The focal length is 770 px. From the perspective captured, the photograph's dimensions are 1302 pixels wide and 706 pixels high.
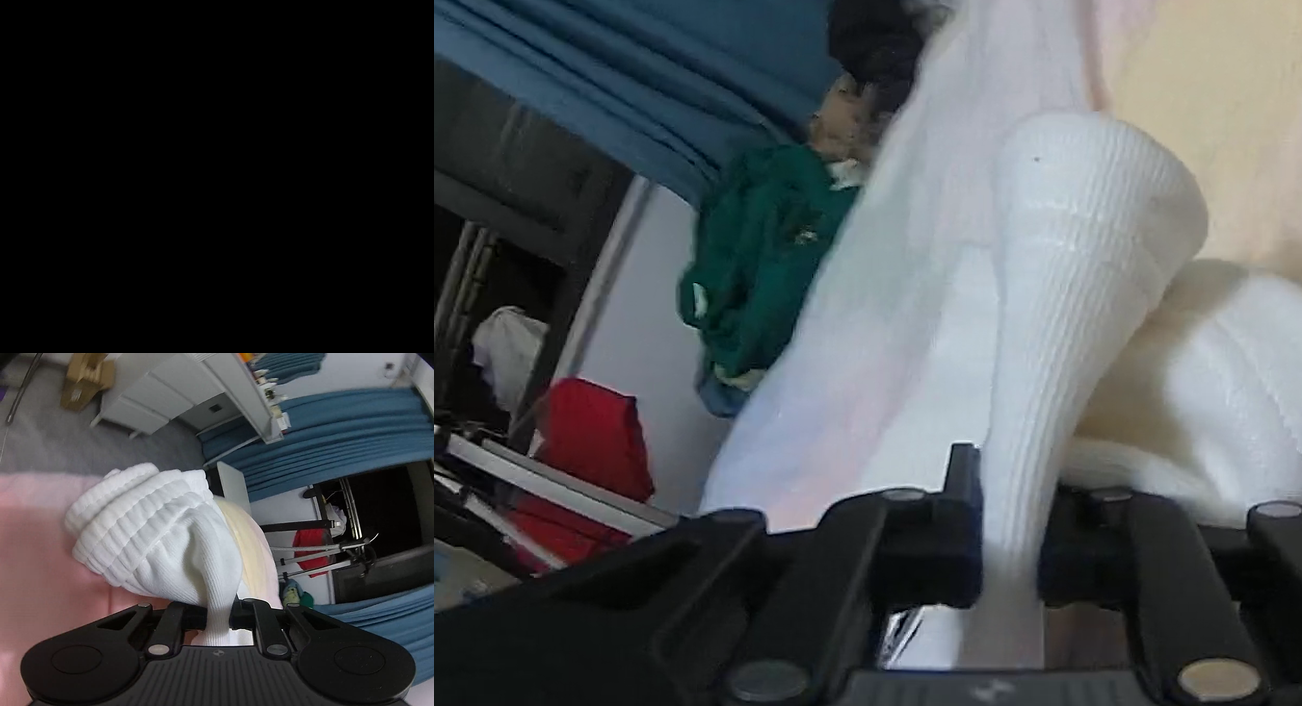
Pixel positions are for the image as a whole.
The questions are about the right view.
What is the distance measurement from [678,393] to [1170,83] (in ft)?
5.130

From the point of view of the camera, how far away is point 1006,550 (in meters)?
0.095

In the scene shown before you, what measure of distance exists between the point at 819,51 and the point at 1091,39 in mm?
1257

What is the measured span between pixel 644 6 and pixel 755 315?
2.247 feet

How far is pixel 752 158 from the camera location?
4.551ft

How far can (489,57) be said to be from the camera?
130.8 centimetres

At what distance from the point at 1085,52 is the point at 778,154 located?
1.112m

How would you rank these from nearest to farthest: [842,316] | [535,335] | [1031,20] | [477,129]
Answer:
[1031,20] < [842,316] < [477,129] < [535,335]

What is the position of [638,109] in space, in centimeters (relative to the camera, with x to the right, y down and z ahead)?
(-45.9, -45.8, 141.8)

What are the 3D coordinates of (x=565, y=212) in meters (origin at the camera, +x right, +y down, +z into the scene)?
(-0.703, -0.304, 1.664)

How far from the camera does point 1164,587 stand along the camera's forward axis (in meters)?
0.070

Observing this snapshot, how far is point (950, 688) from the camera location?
6.0 centimetres

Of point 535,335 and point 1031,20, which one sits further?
point 535,335

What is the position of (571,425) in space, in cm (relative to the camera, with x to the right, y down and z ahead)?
(-53.7, 13.8, 132.4)

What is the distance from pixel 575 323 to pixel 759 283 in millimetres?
680

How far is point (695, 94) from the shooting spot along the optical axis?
1.434 m

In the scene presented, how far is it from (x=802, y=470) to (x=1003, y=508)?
323 millimetres

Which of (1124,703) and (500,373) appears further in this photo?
(500,373)

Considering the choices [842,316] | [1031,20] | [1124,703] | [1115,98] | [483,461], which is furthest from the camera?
[483,461]

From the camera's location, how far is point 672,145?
1.454 metres

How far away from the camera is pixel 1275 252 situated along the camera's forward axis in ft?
0.592

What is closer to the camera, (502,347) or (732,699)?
(732,699)

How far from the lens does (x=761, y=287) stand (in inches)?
46.30
